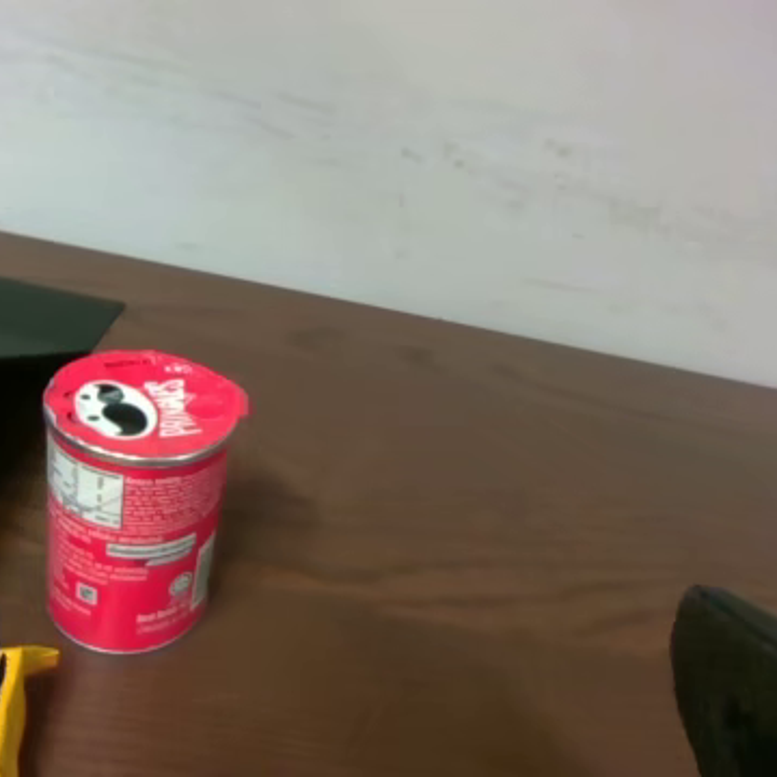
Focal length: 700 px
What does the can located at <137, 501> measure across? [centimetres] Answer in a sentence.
A grasp on the can located at <137, 501> requires a jaw opening of about 6.1 centimetres.
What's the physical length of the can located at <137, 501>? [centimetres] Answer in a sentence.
Lengthwise, the can located at <137, 501> comes in at around 11.9 centimetres.
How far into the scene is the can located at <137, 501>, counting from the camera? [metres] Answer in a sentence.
From the lens, the can located at <137, 501> is about 0.238 metres away.
